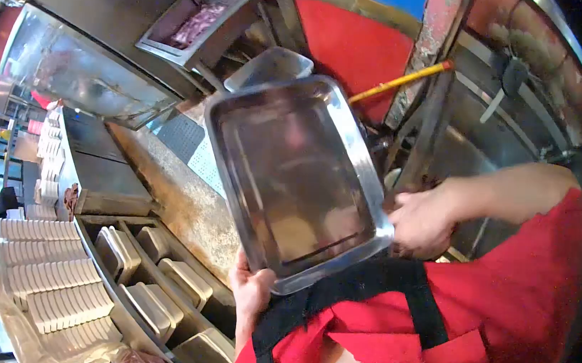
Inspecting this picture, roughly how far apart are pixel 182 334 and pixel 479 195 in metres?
1.149

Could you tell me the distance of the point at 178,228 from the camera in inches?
56.30

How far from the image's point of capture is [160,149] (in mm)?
1612

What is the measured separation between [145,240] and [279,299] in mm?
1305

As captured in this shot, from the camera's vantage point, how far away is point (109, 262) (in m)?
0.736

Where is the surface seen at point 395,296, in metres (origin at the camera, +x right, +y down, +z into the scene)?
(0.105, 0.110, 0.176)

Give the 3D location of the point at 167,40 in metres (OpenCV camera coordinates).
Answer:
(-0.677, -0.815, 0.907)

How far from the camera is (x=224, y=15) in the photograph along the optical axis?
0.679 m

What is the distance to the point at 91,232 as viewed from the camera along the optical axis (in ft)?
2.523

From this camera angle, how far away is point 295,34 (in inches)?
34.52

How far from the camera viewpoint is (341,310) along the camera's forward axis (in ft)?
0.650

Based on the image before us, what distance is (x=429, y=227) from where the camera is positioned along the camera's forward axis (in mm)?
216

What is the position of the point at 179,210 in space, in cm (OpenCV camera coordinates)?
(-80.6, 21.2, 145.1)

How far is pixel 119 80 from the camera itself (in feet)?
3.158
